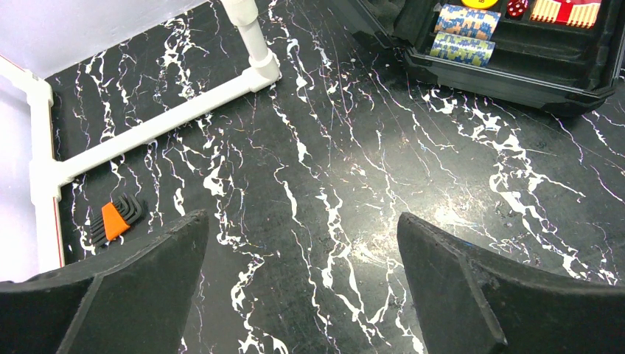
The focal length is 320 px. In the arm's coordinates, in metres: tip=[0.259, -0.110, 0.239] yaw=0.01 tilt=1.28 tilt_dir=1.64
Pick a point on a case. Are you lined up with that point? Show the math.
Case: at (552, 70)
Spot straight below the gripper: (342, 272)
Offset right in the image ≈ 0.255 m
Offset up in the image ≈ 0.216 m
Image right, in the arm's axes = (cos(yaw), sin(yaw)) = (cos(0.01), sin(0.01)) = (1.000, 0.010)
Image up, in the arm's axes = (-sin(yaw), cos(yaw)) = (-0.010, 1.000)
Move = offset right * image right + offset up * image up = 0.255 * (1.000, 0.010) + 0.216 * (-0.010, 1.000) = (0.253, 0.219) m
New position = tip + move = (0.259, -0.110) + (0.253, 0.219) = (0.512, 0.109) m
Length of the move = sqrt(0.253^2 + 0.219^2) = 0.335 m
Lined up (within 0.02 m)? 0.335 >= 0.02, so no
